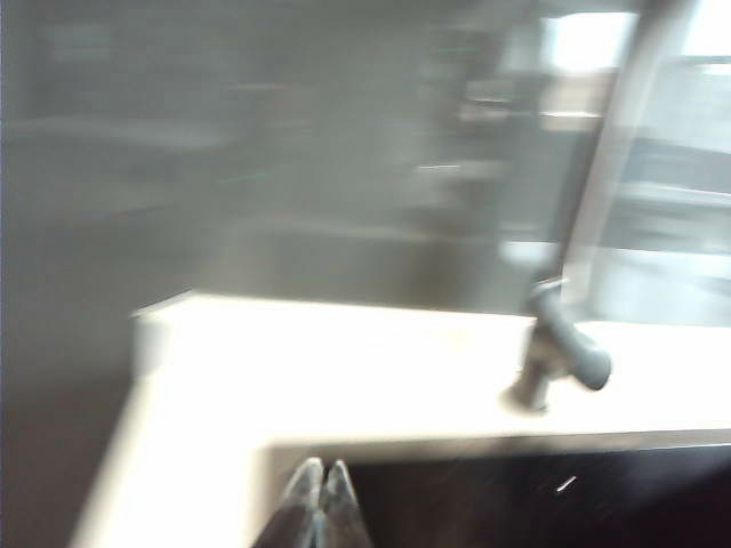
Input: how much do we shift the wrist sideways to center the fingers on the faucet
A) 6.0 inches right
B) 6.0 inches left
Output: A
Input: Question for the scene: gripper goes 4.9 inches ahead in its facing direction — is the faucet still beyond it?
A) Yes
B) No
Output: A
